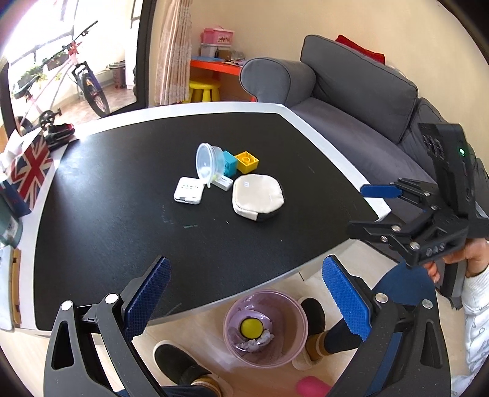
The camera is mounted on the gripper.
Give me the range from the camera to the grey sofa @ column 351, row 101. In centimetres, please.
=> I'd say 86.5 cm.
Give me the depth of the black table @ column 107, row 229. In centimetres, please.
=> Looks like 20.7 cm.
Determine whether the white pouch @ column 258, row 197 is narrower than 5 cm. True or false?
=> False
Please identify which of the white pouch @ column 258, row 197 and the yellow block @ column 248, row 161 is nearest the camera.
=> The white pouch is nearer.
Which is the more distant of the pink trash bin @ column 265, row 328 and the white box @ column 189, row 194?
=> The pink trash bin is deeper.
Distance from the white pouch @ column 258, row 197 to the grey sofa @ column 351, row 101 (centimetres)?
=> Roughly 105.4 cm.
